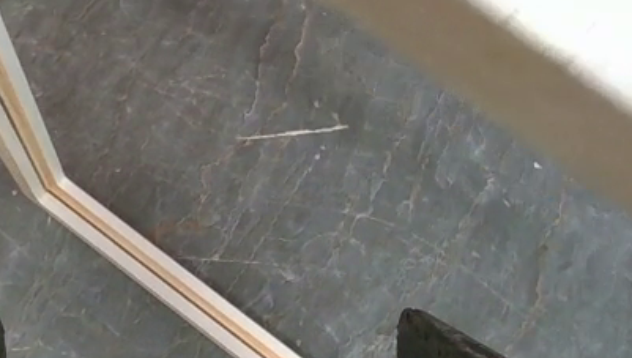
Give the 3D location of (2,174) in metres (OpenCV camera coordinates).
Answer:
(-0.187, -0.004, 0.386)

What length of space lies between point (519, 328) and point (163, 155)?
23.6 centimetres

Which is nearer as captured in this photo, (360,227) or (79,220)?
(79,220)

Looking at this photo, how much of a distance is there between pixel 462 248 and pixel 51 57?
279 millimetres

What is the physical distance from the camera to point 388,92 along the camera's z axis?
452mm

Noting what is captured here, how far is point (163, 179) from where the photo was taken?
1.328ft

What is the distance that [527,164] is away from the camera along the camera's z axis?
0.455 metres

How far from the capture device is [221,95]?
429mm

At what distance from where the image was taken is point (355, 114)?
0.443m

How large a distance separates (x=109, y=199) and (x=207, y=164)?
6.3 cm

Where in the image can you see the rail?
(553, 67)

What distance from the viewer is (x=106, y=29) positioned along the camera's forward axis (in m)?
0.428

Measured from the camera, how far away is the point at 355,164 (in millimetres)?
432

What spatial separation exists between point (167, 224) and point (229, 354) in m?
0.084

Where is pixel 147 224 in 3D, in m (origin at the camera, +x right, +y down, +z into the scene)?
(-0.100, 0.027, 0.394)

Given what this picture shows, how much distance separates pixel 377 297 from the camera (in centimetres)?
40.8

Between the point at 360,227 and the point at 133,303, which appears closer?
the point at 133,303

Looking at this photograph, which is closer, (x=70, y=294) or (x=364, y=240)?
(x=70, y=294)
